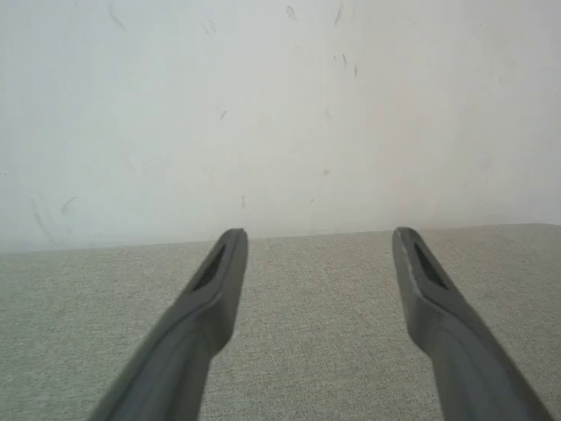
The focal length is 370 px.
the spot at [91, 104] distance to camera: 46.5 centimetres
camera proximity the spot at [199, 353] vs the spot at [224, 207]: The spot at [199, 353]
the spot at [110, 298] compared to the spot at [216, 191], nearer: The spot at [110, 298]
line length the spot at [90, 148] to the spot at [199, 353]: 47.6 centimetres
the spot at [314, 141] depth: 53.8 centimetres
the spot at [90, 148] distance from viewpoint: 48.9 centimetres
